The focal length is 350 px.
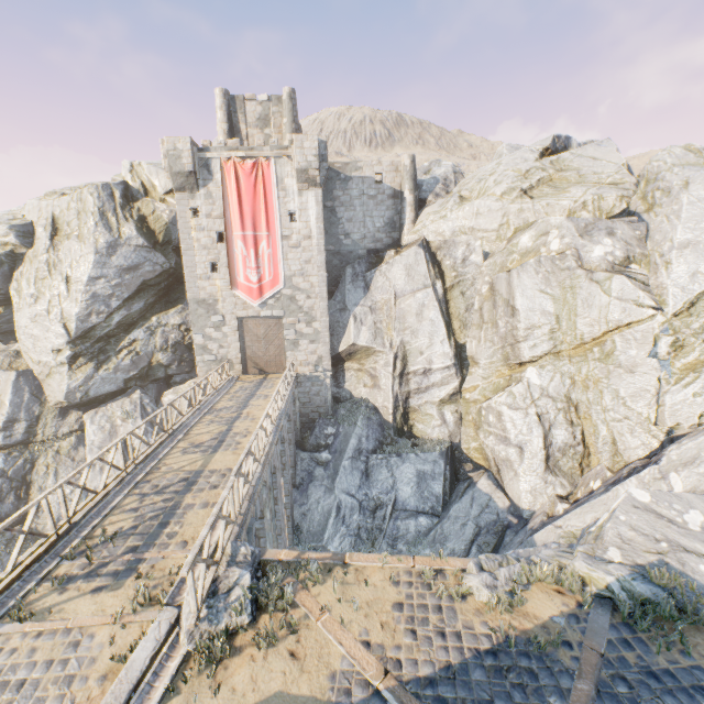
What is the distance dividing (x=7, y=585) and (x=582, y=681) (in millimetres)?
10502

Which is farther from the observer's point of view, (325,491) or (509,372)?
(325,491)

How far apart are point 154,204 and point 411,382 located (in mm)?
21046

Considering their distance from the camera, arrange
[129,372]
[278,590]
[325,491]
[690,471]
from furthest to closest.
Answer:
1. [129,372]
2. [325,491]
3. [690,471]
4. [278,590]

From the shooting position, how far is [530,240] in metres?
19.5

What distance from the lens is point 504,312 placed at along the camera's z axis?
19359mm

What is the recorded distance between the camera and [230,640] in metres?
5.68

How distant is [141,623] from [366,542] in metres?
14.0

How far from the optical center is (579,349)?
16.0 meters

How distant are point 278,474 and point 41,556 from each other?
8.69 meters

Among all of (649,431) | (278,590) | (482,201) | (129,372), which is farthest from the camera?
(129,372)

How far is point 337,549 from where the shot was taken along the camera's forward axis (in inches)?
723

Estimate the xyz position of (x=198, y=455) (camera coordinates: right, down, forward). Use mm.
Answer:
(-5446, 3689, 12492)

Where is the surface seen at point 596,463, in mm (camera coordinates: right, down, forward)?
(10060, 4589, 14469)

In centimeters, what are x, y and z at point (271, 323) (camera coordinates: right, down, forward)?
(-544, -189, 2367)

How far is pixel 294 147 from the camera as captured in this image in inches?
834

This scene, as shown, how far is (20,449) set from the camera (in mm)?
21984

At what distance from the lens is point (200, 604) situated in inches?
245

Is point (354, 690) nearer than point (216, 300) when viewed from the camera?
Yes

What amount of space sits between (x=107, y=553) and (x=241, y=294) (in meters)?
17.1

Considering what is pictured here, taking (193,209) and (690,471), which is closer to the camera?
(690,471)

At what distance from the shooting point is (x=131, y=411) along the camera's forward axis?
75.8ft

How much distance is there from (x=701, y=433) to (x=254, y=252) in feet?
73.3
